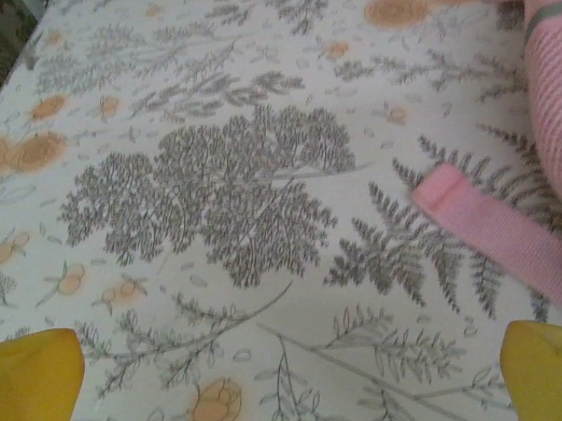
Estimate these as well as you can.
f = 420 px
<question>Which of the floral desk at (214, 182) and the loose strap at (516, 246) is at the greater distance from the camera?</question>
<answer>Looks like the floral desk.</answer>
